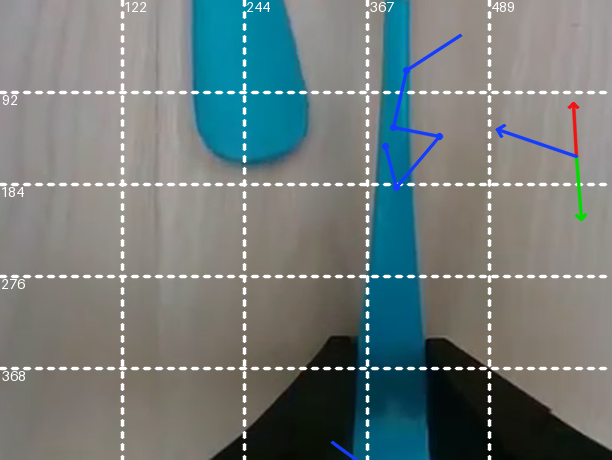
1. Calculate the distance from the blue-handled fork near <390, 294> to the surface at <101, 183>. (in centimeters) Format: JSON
{"result_cm": 4.5}
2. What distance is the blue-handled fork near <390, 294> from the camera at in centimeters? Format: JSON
{"result_cm": 8.7}
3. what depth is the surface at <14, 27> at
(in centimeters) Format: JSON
{"result_cm": 8.1}
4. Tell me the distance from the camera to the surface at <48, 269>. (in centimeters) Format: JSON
{"result_cm": 8.4}
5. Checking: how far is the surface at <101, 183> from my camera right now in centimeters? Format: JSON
{"result_cm": 8.3}
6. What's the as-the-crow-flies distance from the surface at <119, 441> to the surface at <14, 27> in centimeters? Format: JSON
{"result_cm": 6.1}
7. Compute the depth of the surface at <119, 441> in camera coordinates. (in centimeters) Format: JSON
{"result_cm": 8.8}
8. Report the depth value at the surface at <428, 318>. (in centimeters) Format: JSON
{"result_cm": 8.7}
